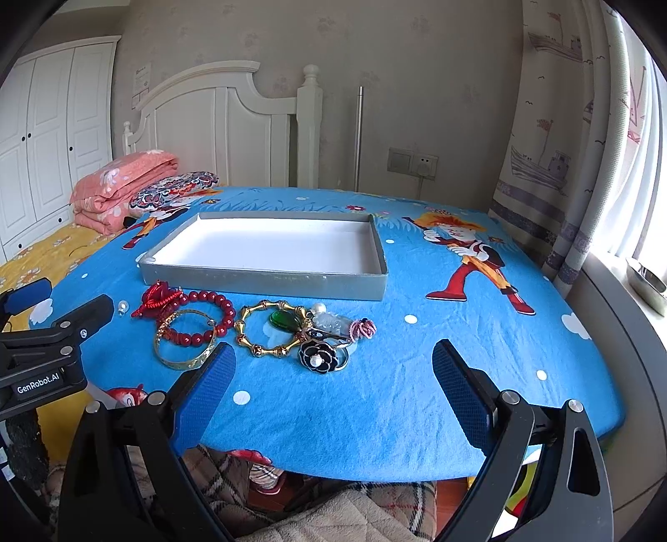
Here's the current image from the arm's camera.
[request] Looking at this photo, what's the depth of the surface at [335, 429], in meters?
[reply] 0.148
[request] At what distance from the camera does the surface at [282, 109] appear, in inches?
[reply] 32.5
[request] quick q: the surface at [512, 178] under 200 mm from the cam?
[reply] no
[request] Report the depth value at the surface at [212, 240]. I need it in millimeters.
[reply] 358
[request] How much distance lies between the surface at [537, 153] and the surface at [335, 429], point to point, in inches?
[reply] 26.4
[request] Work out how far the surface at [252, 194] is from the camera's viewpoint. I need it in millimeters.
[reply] 564
